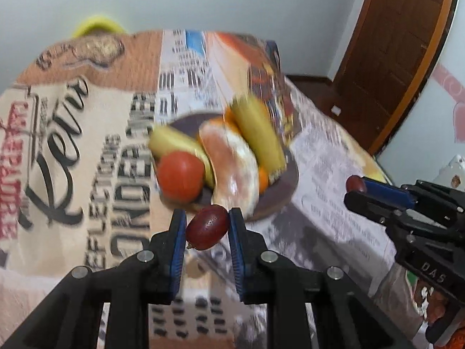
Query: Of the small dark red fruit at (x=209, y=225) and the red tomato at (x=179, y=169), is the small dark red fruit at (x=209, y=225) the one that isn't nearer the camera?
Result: no
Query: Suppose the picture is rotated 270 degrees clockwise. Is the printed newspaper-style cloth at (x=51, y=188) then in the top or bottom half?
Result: bottom
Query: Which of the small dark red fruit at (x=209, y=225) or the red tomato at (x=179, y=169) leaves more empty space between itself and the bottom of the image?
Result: the red tomato
